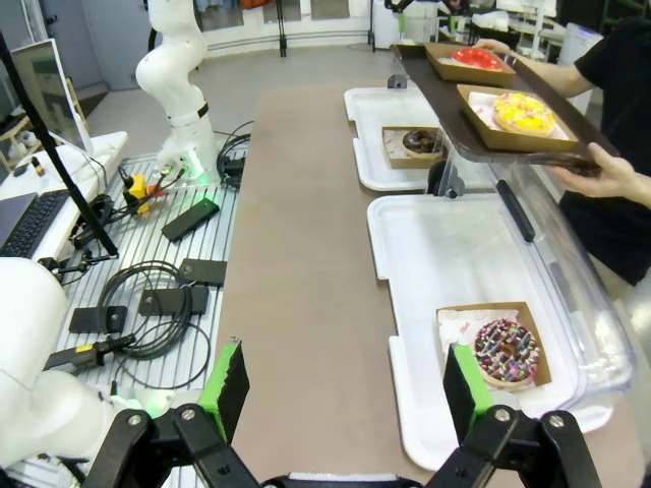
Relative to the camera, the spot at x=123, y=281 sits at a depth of 0.74m.
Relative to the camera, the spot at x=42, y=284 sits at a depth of 0.29m.
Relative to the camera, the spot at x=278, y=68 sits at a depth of 3.45m.
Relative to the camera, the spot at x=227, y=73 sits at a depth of 3.48m.
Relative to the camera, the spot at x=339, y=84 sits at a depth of 1.06m.
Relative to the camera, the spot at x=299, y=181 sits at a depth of 0.74m.
